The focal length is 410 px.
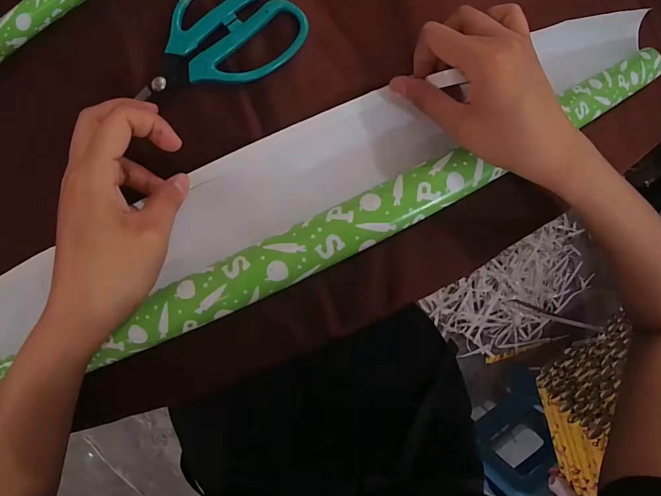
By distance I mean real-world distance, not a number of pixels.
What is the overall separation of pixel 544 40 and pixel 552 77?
0.032 meters

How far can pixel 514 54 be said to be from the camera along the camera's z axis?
190 millimetres

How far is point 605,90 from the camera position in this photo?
253 millimetres

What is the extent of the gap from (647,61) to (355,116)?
0.951ft

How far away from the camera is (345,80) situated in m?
0.254

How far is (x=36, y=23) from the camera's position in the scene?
0.189 m

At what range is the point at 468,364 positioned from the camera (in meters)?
1.151

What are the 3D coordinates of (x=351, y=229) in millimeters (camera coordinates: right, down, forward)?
(12, -10, 235)

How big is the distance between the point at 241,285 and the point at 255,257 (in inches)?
0.73

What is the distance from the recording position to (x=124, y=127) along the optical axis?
181 millimetres

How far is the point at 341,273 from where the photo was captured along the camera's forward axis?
0.257 metres

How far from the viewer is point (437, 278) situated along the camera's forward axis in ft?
0.939

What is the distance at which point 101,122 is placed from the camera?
0.177 meters

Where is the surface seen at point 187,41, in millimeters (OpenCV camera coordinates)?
(-91, -131, 223)

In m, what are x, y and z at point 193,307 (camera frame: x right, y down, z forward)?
(-0.079, 0.036, 0.225)
